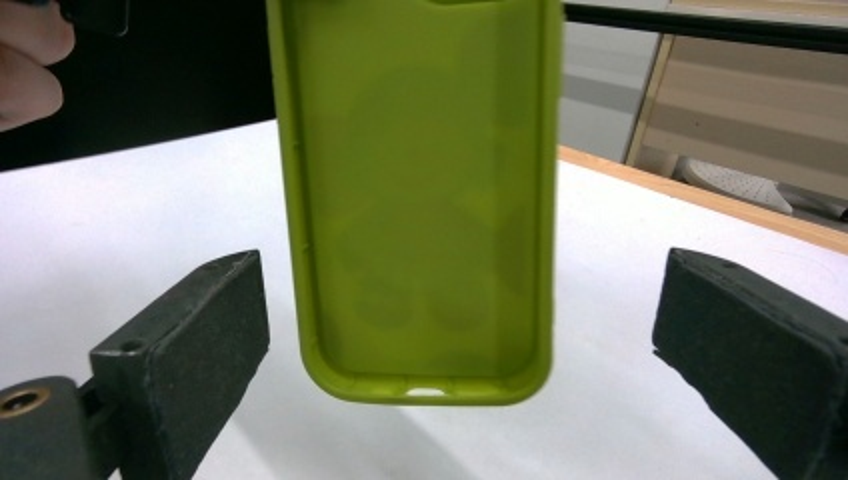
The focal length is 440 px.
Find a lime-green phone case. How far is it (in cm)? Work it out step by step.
Pixel: (417, 81)
Opposite edges: (287, 202), (553, 202)
Apparent size = 553 − 287 = 266 px
Actual size ≈ 7.7 cm
Depth = focal length × actual size ÷ apparent size = 440 × 7.7 ÷ 266 = 12.7 cm
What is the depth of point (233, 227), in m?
0.311
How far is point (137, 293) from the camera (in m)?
0.247
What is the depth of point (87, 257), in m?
0.275
